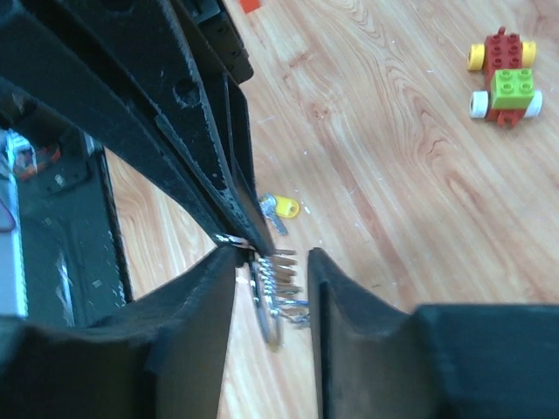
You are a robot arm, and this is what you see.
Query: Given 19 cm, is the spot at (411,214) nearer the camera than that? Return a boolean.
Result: False
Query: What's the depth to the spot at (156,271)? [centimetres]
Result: 41.4
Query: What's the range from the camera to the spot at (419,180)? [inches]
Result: 15.1
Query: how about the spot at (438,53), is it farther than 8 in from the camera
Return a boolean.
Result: True
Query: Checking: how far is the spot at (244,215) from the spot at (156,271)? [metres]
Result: 0.298
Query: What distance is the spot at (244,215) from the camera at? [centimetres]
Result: 15.0
